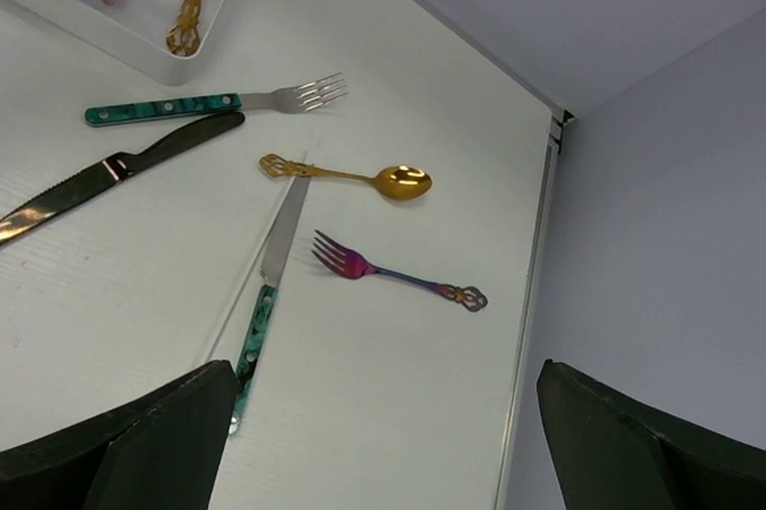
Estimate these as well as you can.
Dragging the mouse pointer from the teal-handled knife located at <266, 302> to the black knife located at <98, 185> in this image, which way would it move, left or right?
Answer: left
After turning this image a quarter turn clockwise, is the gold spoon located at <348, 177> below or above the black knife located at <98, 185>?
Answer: below
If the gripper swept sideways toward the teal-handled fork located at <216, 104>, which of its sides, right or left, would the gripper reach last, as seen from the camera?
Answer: left
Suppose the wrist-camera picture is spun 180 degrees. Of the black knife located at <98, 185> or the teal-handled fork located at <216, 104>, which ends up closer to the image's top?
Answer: the black knife
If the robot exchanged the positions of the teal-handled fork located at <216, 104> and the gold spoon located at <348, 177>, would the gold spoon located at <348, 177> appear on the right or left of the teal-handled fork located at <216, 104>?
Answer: left
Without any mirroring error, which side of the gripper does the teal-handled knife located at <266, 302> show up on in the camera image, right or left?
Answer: left
